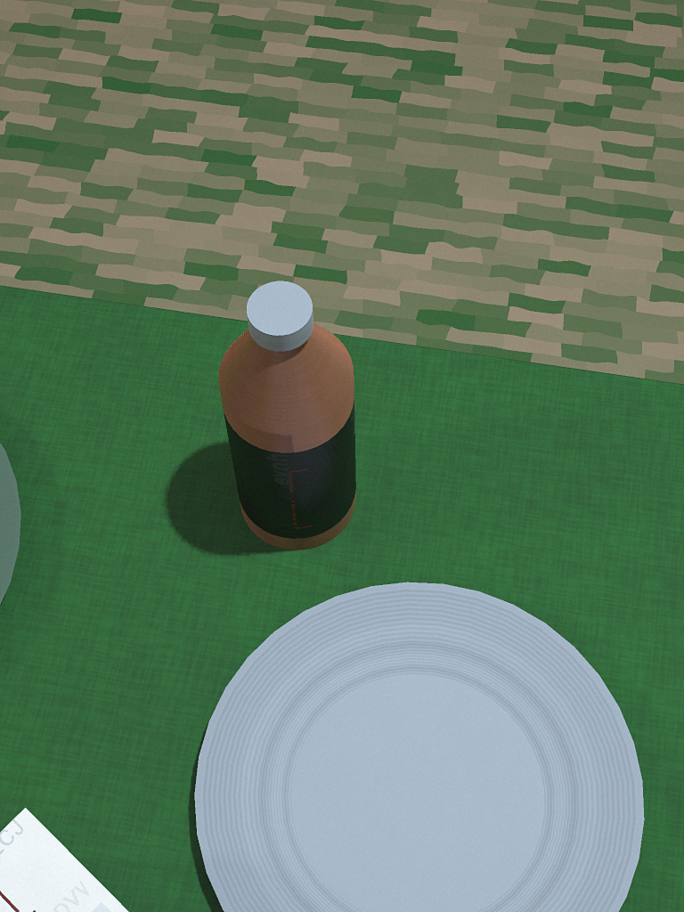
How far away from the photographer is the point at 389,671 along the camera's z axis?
0.74m

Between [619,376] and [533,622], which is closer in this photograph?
[533,622]

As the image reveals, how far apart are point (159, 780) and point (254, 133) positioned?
1577 mm

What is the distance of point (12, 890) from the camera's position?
59.7 cm

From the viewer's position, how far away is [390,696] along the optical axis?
73.1 centimetres

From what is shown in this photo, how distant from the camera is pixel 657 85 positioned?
2178mm

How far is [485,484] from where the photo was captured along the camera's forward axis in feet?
2.61

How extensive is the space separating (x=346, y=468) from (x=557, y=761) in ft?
0.60

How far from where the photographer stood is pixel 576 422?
0.81 metres

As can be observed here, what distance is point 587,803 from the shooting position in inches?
27.36

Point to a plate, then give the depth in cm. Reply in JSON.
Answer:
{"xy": [418, 764], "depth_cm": 71.3}

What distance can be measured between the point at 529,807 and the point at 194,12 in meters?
1.84

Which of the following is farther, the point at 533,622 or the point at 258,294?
the point at 533,622

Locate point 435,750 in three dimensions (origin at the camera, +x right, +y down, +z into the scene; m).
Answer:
(0.048, 0.151, 0.716)

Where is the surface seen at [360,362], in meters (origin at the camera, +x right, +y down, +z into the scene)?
(0.011, -0.056, 0.837)

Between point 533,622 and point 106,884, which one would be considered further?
point 533,622

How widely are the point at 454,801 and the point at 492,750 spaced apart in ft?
0.11

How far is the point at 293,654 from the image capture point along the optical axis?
0.73 m
